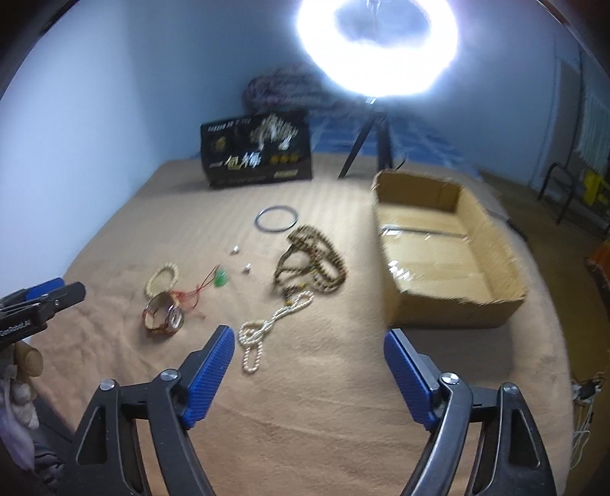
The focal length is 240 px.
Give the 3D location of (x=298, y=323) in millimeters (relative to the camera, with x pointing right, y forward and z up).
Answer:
(-9, 249, -63)

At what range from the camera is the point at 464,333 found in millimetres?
220

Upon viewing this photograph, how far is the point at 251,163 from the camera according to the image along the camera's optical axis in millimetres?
445

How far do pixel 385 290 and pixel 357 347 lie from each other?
0.068 meters

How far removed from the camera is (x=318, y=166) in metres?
0.528

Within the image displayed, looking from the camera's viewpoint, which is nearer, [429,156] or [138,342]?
[138,342]

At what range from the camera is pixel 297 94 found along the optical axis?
36.90 inches

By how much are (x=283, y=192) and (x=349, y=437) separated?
419mm

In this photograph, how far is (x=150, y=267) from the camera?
0.324m

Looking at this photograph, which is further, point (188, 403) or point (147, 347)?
point (147, 347)

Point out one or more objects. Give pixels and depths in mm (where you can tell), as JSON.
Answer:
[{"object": "pearl strand", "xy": [262, 328]}, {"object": "open cardboard box", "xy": [446, 248], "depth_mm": 310}]

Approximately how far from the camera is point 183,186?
513 millimetres

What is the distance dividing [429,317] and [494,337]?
0.114m

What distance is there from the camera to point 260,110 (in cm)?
101.0

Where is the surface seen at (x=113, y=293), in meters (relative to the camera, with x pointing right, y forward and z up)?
(-0.322, 0.288, -0.048)

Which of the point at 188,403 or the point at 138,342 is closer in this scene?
the point at 188,403

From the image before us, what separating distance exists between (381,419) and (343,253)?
0.214 m

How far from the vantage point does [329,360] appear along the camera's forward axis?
21.9 centimetres
